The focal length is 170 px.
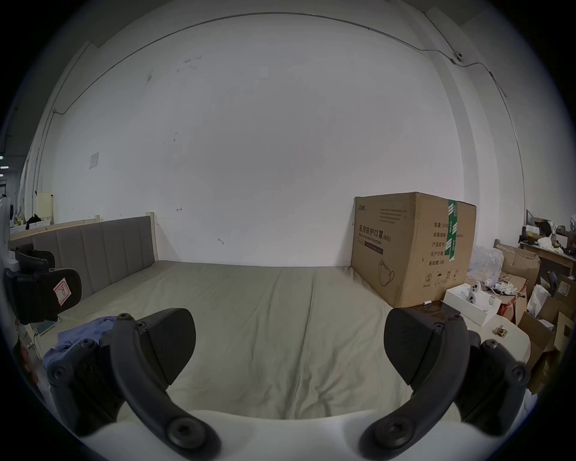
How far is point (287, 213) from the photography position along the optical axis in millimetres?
1110

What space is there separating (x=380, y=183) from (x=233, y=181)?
1.033 m

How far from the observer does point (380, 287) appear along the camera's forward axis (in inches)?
29.15

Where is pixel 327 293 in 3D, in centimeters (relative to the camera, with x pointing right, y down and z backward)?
(18.7, 29.9, -76.1)

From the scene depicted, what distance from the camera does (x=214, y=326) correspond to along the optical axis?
49.0 cm

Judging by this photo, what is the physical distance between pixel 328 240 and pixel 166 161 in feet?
4.433

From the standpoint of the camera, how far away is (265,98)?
0.978m

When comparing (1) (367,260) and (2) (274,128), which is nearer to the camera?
(1) (367,260)

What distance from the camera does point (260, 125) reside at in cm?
101.3

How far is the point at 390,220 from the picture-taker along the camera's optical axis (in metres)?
0.699

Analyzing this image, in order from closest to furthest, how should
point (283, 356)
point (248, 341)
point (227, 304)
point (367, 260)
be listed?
point (283, 356) → point (248, 341) → point (227, 304) → point (367, 260)

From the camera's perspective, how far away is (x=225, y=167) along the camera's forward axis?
1049 millimetres

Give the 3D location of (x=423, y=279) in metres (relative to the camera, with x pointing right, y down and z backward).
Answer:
(0.582, 0.210, -0.564)

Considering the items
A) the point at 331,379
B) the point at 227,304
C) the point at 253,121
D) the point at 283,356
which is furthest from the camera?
the point at 253,121

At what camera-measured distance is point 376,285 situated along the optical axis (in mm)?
786

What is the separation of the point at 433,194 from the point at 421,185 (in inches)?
7.20

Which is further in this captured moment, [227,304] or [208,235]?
[208,235]

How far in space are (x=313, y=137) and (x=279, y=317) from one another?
1077 mm

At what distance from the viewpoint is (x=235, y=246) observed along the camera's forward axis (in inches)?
44.42

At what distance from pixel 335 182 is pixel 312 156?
9.01 inches

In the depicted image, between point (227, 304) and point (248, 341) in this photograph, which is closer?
point (248, 341)

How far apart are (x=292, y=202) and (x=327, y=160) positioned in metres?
0.372

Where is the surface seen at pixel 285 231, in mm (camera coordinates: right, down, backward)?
(-19, 3, -1126)
